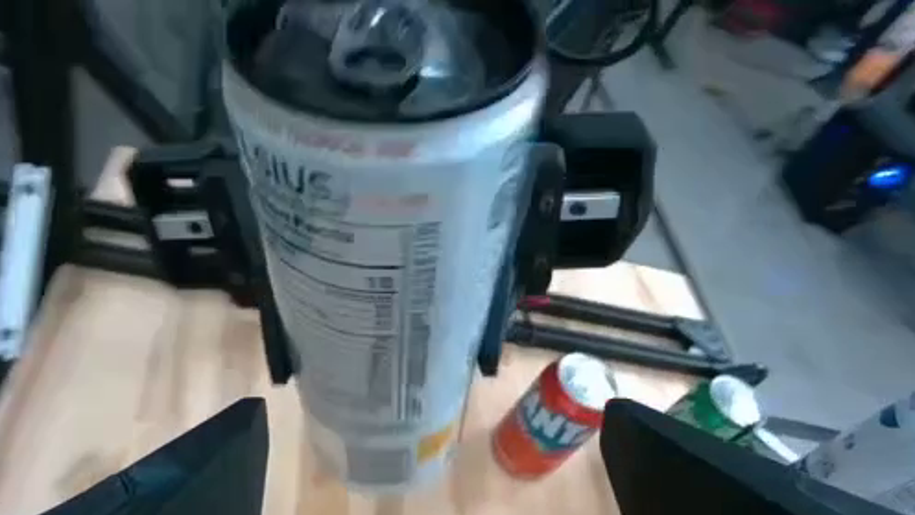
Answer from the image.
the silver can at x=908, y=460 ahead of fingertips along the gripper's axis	0.142 metres.
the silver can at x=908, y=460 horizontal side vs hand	Right.
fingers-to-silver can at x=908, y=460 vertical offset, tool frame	Down: 0.100 metres.
